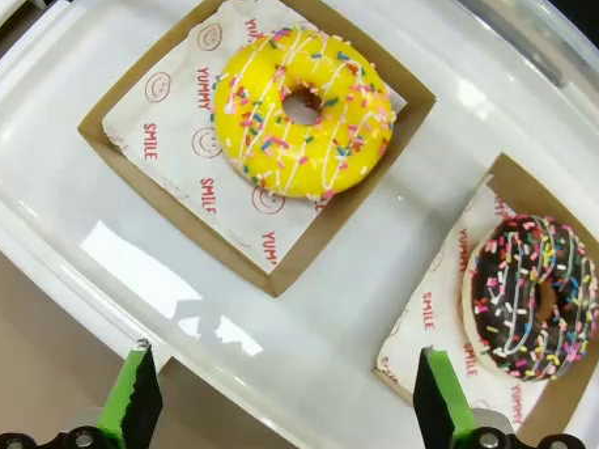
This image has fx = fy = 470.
Question: To reach the yellow donut at pixel (292, 159) starting at the chocolate donut at pixel (530, 283), which would be the wrong way to move in the image, left or right?
Answer: right

Question: Which side of the image centre is crowded by the chocolate donut at pixel (530, 283), right or left?
Answer: right

Question: If y coordinates were measured upward from the bottom edge of the photo, which of the chocolate donut at pixel (530, 283) or the yellow donut at pixel (292, 159) would have the larger y?
Answer: the yellow donut

